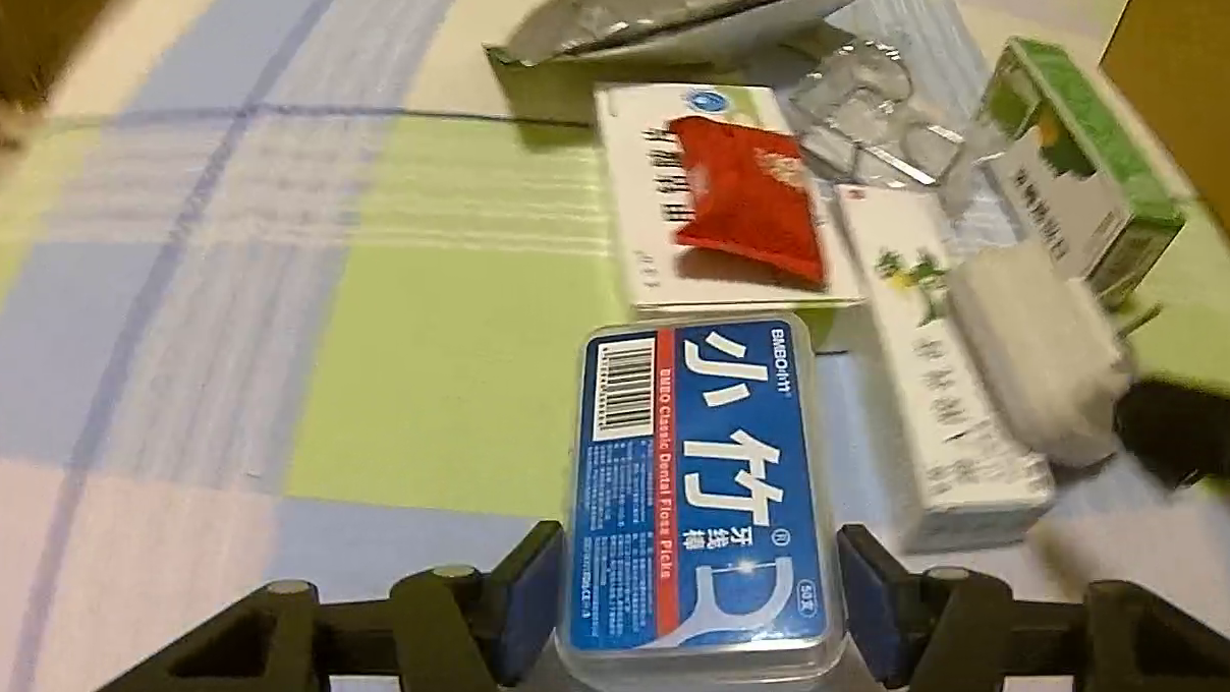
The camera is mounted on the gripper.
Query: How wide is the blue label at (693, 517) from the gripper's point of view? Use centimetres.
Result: around 4.5 centimetres
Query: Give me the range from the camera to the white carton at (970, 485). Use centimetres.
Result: around 18.5 centimetres
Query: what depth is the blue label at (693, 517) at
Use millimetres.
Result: around 141 millimetres
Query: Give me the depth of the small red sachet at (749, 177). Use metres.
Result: around 0.219 metres
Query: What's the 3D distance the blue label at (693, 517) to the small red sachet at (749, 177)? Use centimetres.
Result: around 11.5 centimetres
